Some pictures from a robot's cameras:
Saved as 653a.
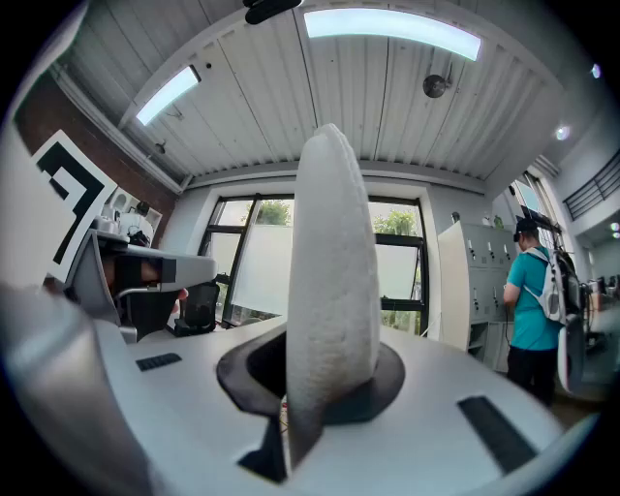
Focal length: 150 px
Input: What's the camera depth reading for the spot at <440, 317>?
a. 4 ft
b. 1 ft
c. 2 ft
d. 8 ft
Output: a
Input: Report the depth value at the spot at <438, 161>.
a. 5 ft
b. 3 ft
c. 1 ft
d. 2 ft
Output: a
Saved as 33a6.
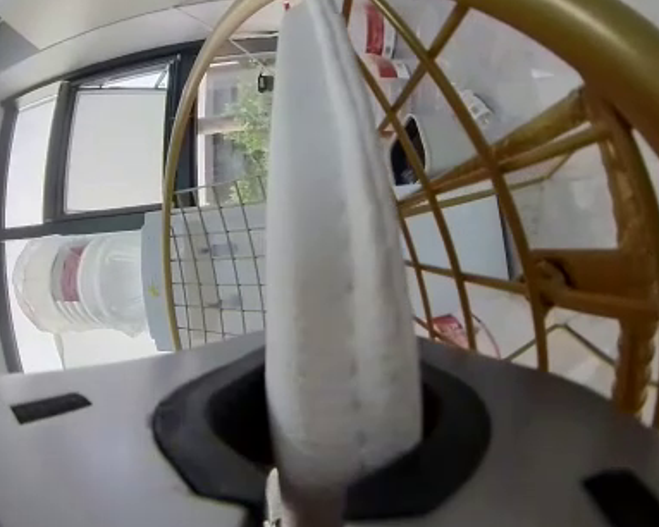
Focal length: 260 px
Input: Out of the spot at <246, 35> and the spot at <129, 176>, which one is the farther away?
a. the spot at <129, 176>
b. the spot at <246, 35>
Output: a
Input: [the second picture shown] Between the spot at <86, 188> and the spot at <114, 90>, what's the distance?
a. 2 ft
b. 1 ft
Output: a
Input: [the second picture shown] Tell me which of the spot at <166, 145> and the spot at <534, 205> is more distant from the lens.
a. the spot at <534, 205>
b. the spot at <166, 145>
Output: b
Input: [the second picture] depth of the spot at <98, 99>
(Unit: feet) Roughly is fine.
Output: 3 ft
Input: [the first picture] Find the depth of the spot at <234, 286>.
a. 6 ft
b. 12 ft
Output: a
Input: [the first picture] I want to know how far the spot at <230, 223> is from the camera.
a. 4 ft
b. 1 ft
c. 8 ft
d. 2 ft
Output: c
